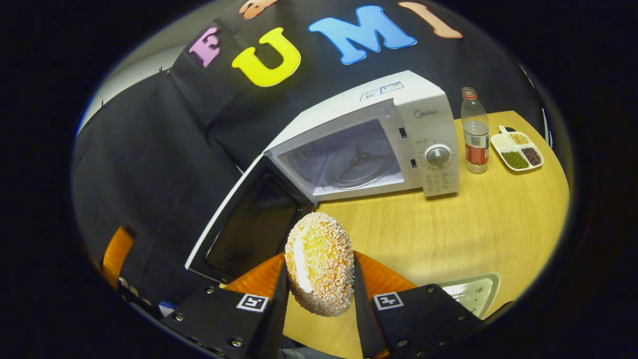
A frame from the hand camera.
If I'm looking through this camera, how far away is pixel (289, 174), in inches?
Somewhere near 16.7in.
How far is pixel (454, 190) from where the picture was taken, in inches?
That's 10.4in.
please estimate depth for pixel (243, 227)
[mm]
About 306mm.
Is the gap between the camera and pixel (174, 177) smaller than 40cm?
no
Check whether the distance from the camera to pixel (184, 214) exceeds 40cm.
yes
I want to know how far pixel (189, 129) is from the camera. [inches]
Roughly 30.5in from the viewpoint.
